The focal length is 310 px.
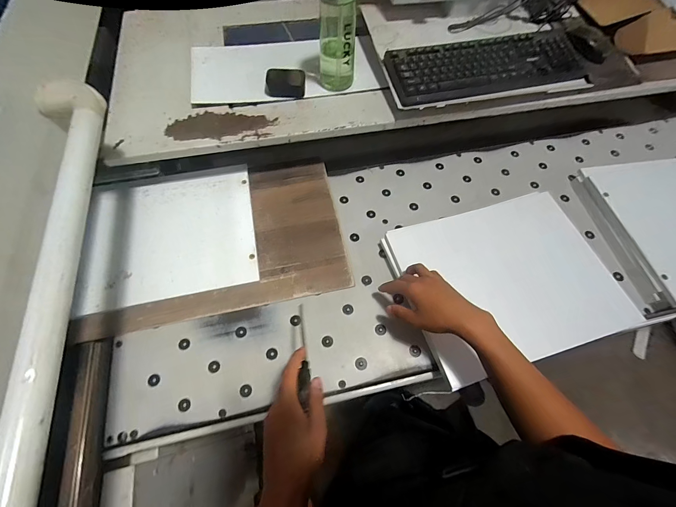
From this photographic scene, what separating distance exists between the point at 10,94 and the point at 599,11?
1155 millimetres

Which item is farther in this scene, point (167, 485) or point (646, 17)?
point (646, 17)

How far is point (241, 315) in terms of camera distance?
1.875 ft

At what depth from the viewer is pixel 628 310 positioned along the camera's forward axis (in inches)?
22.17

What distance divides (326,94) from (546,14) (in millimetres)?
562

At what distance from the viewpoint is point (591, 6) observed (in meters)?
0.746

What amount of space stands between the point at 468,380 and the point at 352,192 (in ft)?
1.424

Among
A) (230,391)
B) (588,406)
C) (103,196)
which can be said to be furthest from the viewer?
(588,406)

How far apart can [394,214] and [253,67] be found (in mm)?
459

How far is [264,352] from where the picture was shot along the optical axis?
1.787 ft

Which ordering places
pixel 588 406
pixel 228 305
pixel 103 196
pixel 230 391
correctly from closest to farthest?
pixel 230 391
pixel 228 305
pixel 103 196
pixel 588 406

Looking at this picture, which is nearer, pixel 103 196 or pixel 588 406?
pixel 103 196

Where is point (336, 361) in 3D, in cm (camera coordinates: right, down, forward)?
(-0.3, 19.0, 54.1)

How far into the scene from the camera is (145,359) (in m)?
0.536

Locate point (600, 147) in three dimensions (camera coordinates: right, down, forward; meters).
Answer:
(0.659, -0.266, 0.774)

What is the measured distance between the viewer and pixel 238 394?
0.516 m

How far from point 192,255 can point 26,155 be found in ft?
0.888

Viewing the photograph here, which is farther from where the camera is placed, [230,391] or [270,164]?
[270,164]

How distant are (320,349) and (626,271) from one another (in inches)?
24.73

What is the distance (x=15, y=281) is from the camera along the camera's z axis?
35.6cm

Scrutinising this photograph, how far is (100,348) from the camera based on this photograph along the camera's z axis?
0.560 metres

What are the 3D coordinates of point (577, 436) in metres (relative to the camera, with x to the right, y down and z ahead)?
(0.274, 0.208, 0.352)

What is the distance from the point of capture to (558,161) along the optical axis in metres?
0.760
